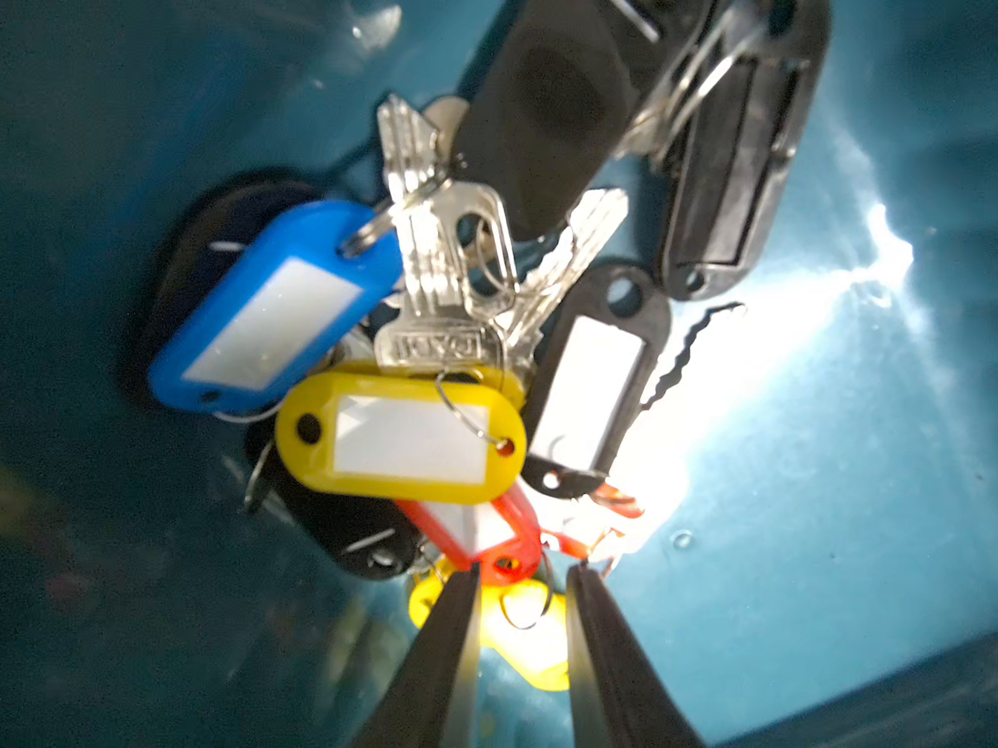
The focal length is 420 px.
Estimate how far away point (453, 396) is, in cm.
7.8
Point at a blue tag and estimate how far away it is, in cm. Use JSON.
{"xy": [295, 294], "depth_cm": 6.4}
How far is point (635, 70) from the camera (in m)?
0.061
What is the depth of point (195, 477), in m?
0.079
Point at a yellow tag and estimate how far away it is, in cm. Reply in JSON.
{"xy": [532, 650], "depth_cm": 10.9}
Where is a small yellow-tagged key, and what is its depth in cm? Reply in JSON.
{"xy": [370, 434], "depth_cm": 7.9}
